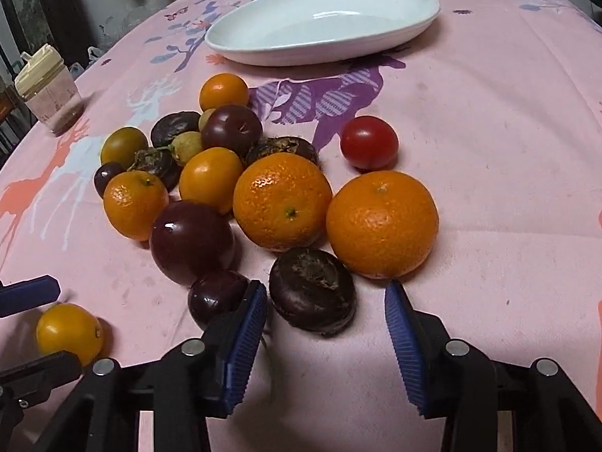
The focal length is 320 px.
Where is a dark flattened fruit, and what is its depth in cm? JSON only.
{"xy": [313, 298], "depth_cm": 10.9}
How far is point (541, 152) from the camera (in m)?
0.156
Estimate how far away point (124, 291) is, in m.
0.145
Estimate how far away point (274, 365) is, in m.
0.112
